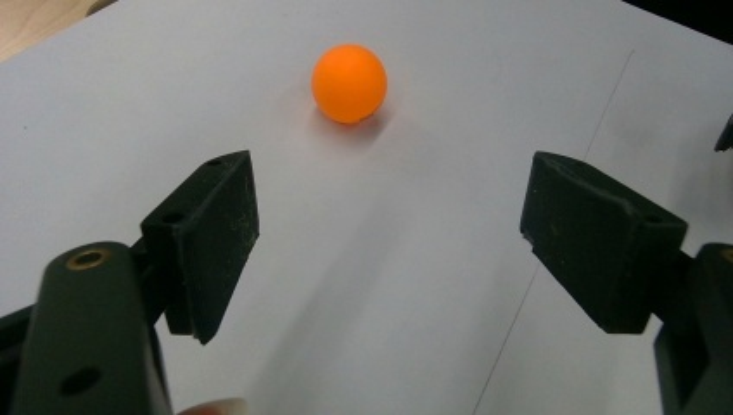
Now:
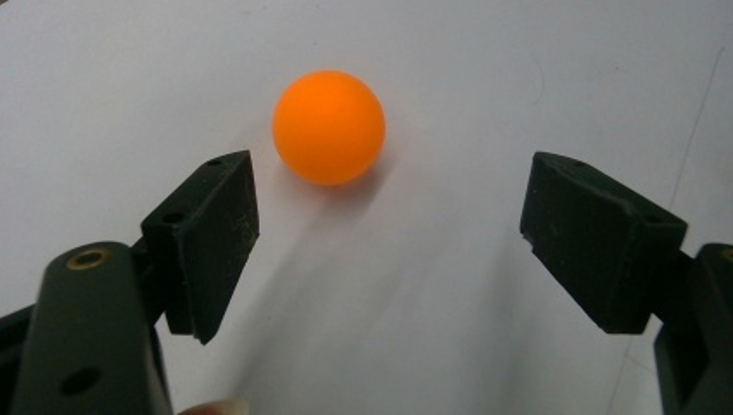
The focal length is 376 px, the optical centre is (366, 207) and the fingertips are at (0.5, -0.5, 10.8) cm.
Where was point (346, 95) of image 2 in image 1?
[363, 60]
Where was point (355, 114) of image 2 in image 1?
[368, 75]
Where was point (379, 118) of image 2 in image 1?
[383, 78]
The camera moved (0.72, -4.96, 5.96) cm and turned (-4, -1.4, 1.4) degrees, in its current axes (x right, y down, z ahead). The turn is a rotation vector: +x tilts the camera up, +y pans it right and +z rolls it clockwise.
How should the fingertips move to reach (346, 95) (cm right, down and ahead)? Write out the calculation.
In image 1: (363, 60)
Lens distortion: small
Corrected for the turn = (363, 60) rotated by (4, 1.4, -1.4) degrees = (368, 29)
Parallax in y = 29 - 95 = -66 px
Pixels from centre = 29 - 207 = -178 px
Depth = (focal length * move down - pixels from centre * move ahead) / parallax = (376 * (-4.96) - (-178) * 5.96) / (-66) = (-1864.96 - (-1060.88)) / (-66) = -804.08 / (-66) = 12.2 cm
Right of the camera = (x - centre x) * depth / focal length = (346 - 366) * 12.2 / 376 = -0.6 cm
Down from the camera = (y - centre y) * depth / focal length = (95 - 207) * 12.2 / 376 = -3.6 cm
From the fingertips = (right, down, depth) - fingertips = (-0.6, -3.6, 12.2) - (0.5, -0.5, 10.8) = (-1.1, -3.1, 1.4) cm
Would closing now pinch that exact spot? no
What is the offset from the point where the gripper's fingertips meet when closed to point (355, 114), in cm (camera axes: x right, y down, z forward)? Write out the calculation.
In image 1: (368, 75)
Lens distortion: small
Corrected for the turn = (368, 75) rotated by (4, 1.4, -1.4) degrees = (374, 45)
Parallax in y = 45 - 114 = -69 px
Pixels from centre = 45 - 207 = -162 px
Depth = (focal length * move down - pixels from centre * move ahead) / parallax = (376 * (-4.96) - (-162) * 5.96) / (-69) = (-1864.96 - (-965.52)) / (-69) = -899.44 / (-69) = 13.0 cm
Right of the camera = (x - centre x) * depth / focal length = (355 - 366) * 13.0 / 376 = -0.4 cm
Down from the camera = (y - centre y) * depth / focal length = (114 - 207) * 13.0 / 376 = -3.2 cm
From the fingertips = (right, down, depth) - fingertips = (-0.4, -3.2, 13.0) - (0.5, -0.5, 10.8) = (-0.9, -2.7, 2.2) cm
Would closing now pinch that exact spot? no
